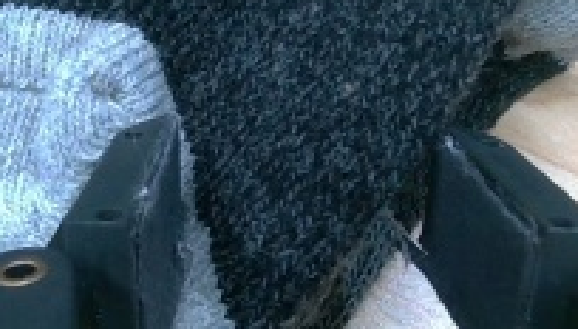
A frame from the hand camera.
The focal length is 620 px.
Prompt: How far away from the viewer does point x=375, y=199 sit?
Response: It's 106 mm away.

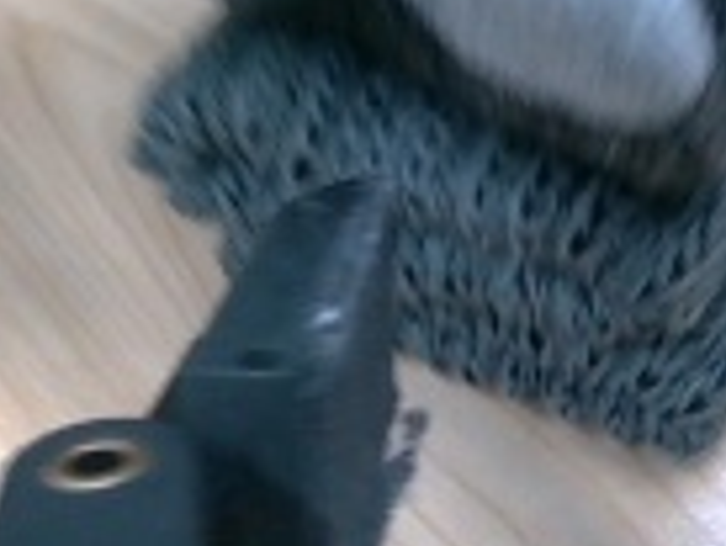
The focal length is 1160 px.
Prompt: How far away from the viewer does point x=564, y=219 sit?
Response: It's 139 mm away.

